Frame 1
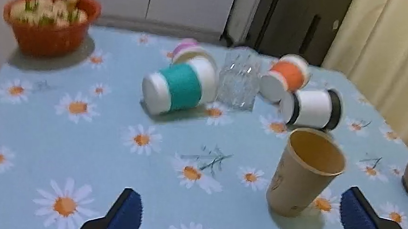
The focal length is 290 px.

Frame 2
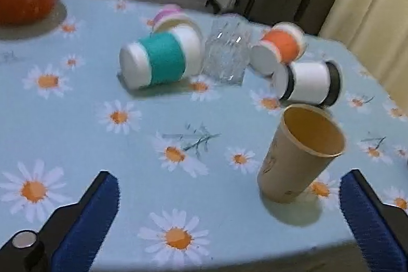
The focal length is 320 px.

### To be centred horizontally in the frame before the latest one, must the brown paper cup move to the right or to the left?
left

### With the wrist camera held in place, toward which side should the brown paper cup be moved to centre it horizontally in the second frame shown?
left

